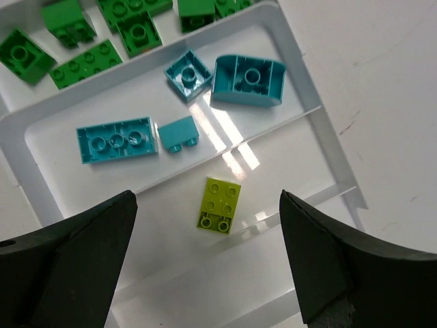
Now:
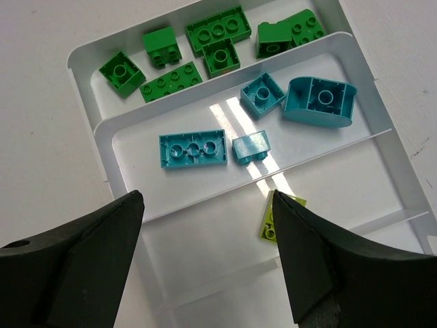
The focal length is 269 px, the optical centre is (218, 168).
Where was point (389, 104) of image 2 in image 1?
[321, 79]
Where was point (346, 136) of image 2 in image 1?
[279, 114]
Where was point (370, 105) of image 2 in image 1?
[301, 81]
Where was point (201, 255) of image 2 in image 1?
[139, 250]
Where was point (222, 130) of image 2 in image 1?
[147, 118]
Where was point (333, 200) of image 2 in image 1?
[269, 181]
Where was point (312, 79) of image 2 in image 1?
[237, 57]
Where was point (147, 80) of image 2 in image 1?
[59, 63]
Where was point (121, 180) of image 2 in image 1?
[41, 180]
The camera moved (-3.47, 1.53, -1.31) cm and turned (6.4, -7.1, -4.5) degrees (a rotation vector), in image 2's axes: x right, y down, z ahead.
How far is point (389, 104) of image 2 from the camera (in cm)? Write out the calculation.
Same point in image 1: (321, 79)
Lens distortion: small
Without the rotation = (321, 79) rotated by (-6.4, 7.1, 4.5) degrees = (363, 117)
Disparity in x = 363 - 389 = -26 px
Pixels from centre = 363 - 218 = 145 px
Depth = (focal length * move right - pixels from centre * move ahead) / disparity = (269 * (-3.47) - 145 * (-1.31)) / (-26) = (-933.43 - (-189.95)) / (-26) = -743.48 / (-26) = 28.6 cm
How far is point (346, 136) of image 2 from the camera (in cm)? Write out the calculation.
Same point in image 1: (279, 114)
Lens distortion: small
Without the rotation = (279, 114) rotated by (-6.4, 7.1, 4.5) degrees = (317, 150)
Disparity in x = 317 - 346 = -29 px
Pixels from centre = 317 - 218 = 99 px
Depth = (focal length * move right - pixels from centre * move ahead) / disparity = (269 * (-3.47) - 99 * (-1.31)) / (-29) = (-933.43 - (-129.69)) / (-29) = -803.74 / (-29) = 27.7 cm
